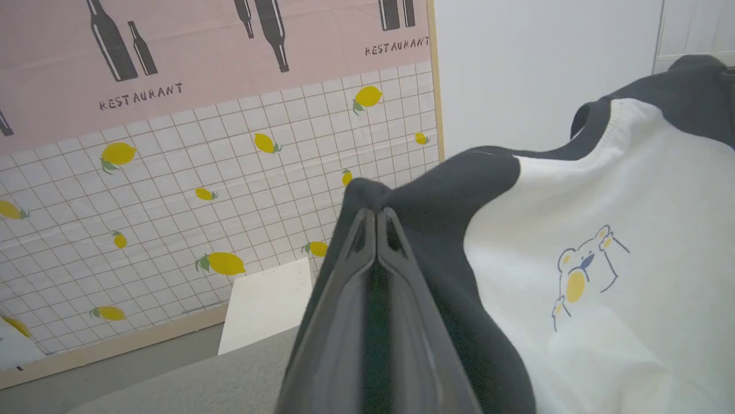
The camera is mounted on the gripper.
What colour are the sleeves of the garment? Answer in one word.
Black
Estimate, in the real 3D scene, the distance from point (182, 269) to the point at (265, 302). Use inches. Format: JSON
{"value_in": 10}
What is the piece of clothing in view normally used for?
Wearing on the upper body
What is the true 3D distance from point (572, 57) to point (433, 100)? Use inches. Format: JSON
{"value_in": 28}
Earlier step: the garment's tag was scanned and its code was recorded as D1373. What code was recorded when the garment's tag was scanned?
The recorded code was D1373.
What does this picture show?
A gripper is in front of a hanging garment with a cartoon animal on it, with a patterned wall covering behind.
